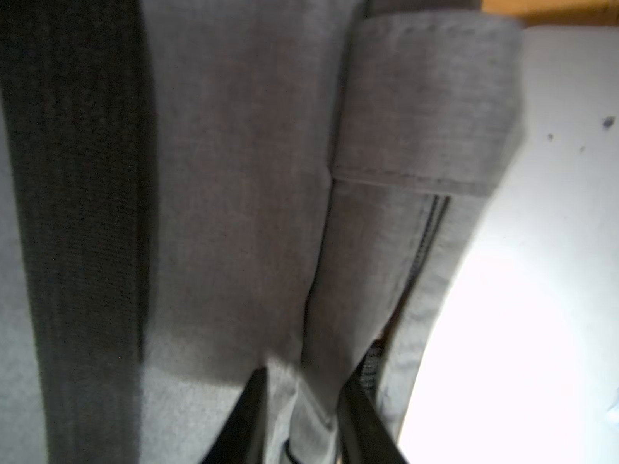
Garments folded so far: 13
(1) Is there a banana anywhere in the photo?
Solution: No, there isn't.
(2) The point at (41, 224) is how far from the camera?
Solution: about 6.9 centimetres
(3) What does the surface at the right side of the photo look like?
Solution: It is a smooth white surface with a bright glare and a few dark specks.
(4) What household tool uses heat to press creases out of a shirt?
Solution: An iron
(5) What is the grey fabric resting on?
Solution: A white surface
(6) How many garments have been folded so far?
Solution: So far, 13 garments have been folded.
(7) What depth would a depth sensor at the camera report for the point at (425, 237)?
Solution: about 8.2 centimetres
